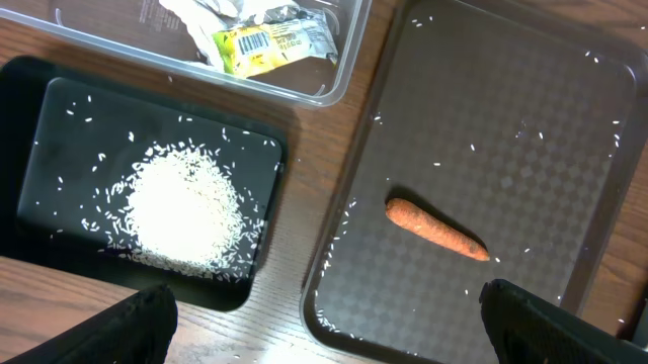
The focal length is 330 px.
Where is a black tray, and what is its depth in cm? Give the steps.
Location: (509, 92)
Endpoints: (351, 151), (607, 238)
Apparent span = √((607 - 351)² + (238 - 151)²) = 270 px
True span ≈ 30.4 cm
Depth = focal length · true span / apparent span = 330 · 30.4 / 270 = 37.2 cm
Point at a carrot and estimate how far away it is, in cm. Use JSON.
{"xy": [406, 215], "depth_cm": 33.2}
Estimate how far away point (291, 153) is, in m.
0.352
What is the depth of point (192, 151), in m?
0.344
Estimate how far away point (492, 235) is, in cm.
36.4
